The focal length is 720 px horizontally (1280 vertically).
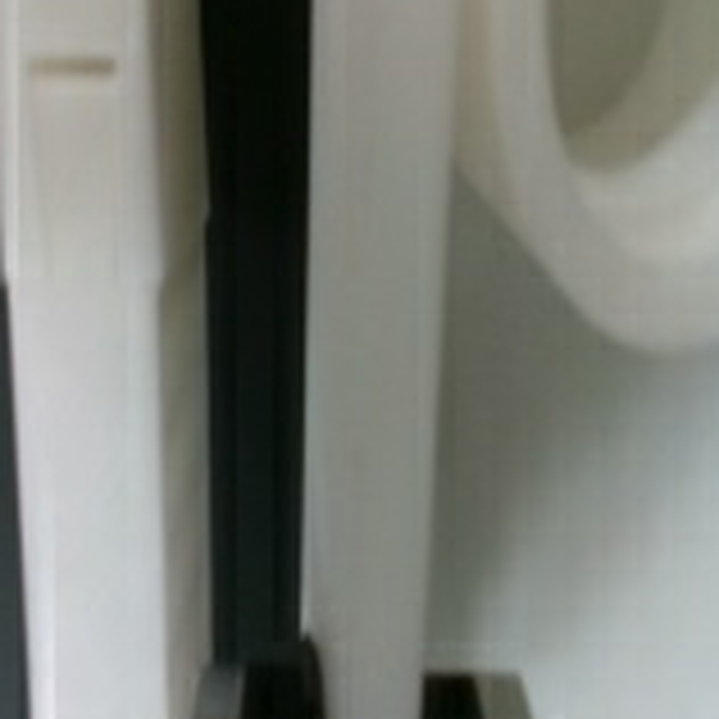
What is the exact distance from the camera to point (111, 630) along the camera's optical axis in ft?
0.318

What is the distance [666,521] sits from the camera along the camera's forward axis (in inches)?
3.87

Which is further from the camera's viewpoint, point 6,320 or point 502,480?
point 6,320

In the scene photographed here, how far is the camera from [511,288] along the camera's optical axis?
0.093 m

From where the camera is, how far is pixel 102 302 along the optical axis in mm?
98

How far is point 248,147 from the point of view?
11.9 centimetres

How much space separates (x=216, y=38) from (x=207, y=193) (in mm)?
14

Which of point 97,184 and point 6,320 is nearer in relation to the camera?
point 97,184

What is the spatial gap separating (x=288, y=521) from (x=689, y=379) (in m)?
0.066

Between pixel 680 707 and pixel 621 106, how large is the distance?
0.156 ft

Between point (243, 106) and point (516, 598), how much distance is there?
2.40 inches

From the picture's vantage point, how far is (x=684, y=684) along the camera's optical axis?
102 mm

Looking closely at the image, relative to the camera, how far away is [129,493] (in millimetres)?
100

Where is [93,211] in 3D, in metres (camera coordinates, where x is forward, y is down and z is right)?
(0.096, -0.011, -0.036)

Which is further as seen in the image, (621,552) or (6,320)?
(6,320)

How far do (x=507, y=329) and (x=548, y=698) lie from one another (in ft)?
0.099

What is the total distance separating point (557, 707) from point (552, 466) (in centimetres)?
2.0

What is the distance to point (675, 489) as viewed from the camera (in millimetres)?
98

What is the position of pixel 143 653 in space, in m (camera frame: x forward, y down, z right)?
(0.095, 0.022, -0.029)

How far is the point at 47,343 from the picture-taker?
0.098 metres

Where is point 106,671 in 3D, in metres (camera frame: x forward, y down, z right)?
(0.096, 0.024, -0.034)
